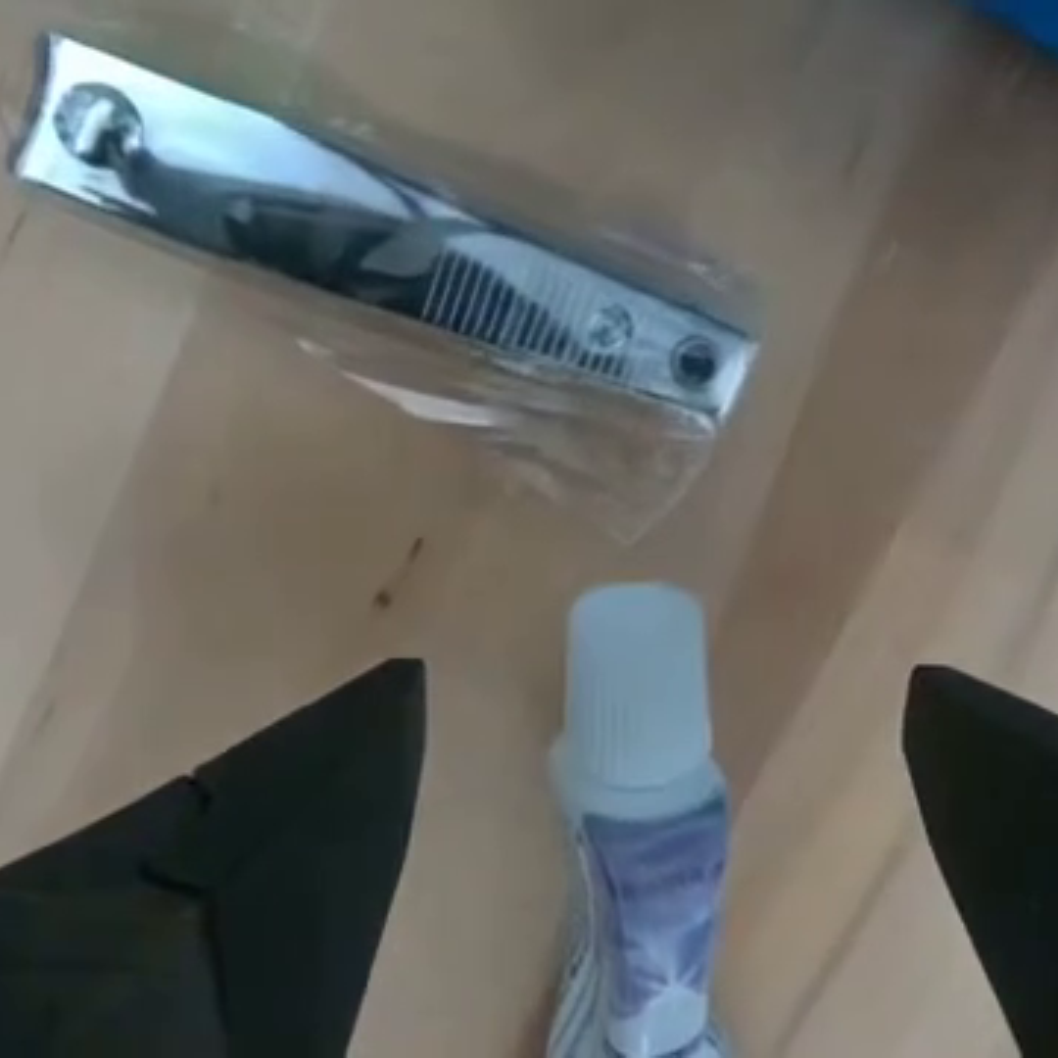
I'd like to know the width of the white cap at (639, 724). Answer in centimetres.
~1.6 cm
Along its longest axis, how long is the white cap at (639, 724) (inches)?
~0.9 in
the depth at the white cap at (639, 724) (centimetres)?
~10.5 cm
